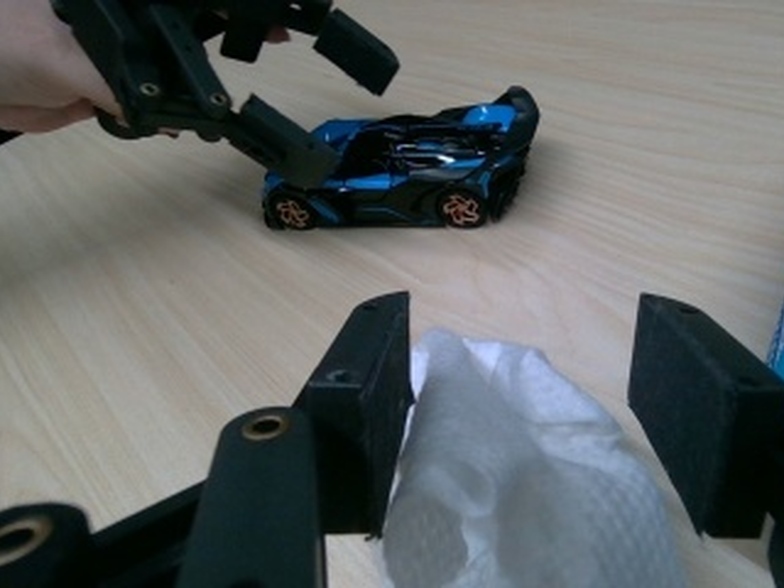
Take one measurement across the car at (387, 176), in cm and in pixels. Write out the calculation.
Actual size ≈ 13.2 cm
Endpoints: (264, 200), (529, 150)
Size in pixels = √((529 − 264)² + (200 − 150)²) = 270 px
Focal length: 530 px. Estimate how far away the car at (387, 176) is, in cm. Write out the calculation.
Depth = focal length × actual size ÷ size in pixels = 530 × 13.2 ÷ 270 = 25.9 cm
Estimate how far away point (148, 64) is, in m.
0.195
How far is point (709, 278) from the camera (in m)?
0.197
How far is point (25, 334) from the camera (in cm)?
26.1
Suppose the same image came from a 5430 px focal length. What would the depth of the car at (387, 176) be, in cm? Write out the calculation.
Depth = focal length × actual size ÷ size in pixels = 5430 × 13.2 ÷ 270 = 265.5 cm
